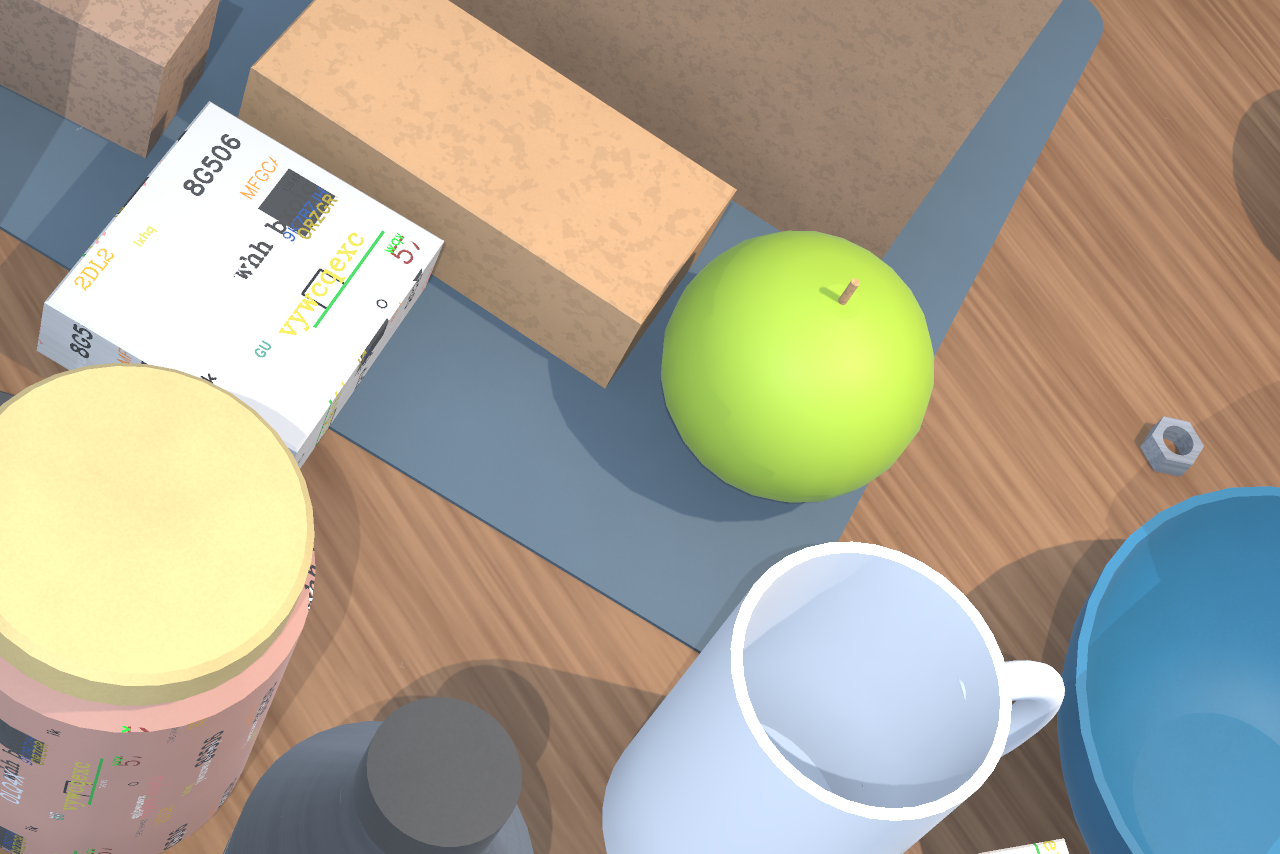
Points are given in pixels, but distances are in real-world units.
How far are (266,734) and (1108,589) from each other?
240 mm

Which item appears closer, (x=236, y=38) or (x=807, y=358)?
(x=807, y=358)

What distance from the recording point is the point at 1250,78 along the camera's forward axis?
86.6 centimetres

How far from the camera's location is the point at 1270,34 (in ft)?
2.888

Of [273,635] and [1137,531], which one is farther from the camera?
[1137,531]

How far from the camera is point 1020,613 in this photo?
28.46 inches

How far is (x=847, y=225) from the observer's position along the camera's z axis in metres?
0.749

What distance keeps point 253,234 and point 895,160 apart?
194mm

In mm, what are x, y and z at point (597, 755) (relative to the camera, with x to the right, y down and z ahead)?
(-12, 91, 659)

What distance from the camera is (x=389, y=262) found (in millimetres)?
682

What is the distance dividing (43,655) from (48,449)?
0.049m

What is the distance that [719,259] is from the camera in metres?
0.686

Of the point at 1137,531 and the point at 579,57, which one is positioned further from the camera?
the point at 579,57

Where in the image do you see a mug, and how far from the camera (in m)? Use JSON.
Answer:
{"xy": [837, 706], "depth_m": 0.648}

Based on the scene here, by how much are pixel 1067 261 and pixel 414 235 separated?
0.771ft

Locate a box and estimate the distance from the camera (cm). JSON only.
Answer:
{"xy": [493, 168], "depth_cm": 69.5}

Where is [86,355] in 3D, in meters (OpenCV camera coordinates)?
(-0.153, -0.020, 0.655)

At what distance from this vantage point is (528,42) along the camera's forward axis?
0.757 metres

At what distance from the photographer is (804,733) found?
667 mm
